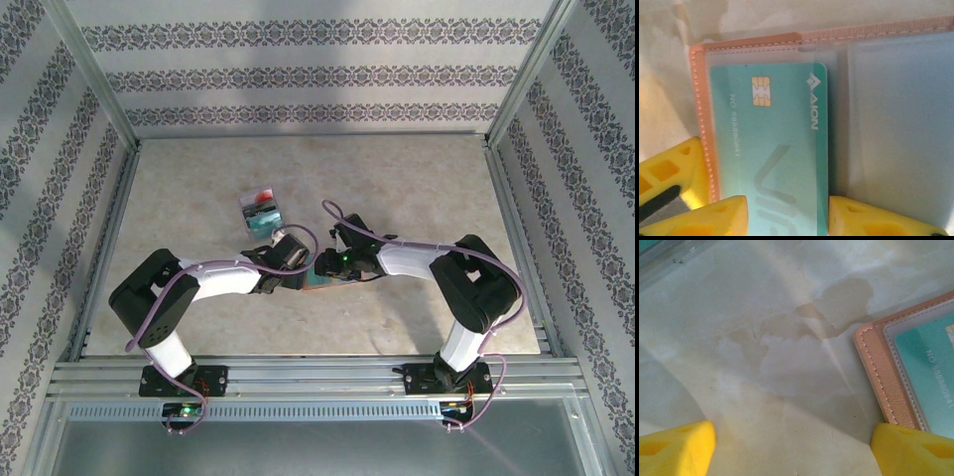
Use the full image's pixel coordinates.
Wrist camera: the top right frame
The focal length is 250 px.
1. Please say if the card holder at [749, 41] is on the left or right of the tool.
left
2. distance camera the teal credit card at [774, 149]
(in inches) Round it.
roughly 4 inches
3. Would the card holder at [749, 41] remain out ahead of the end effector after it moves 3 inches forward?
nope
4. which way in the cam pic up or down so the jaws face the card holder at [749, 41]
up
